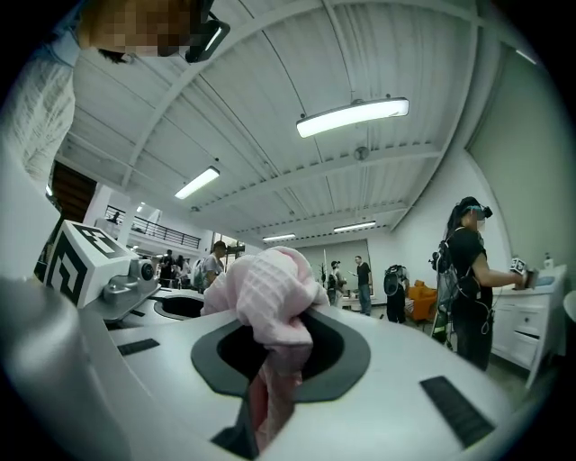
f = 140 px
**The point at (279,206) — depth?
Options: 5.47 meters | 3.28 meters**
3.28 meters

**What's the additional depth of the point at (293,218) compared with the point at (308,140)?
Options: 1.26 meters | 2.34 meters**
2.34 meters

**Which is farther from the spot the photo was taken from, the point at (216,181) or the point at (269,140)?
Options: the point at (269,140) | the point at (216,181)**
the point at (216,181)

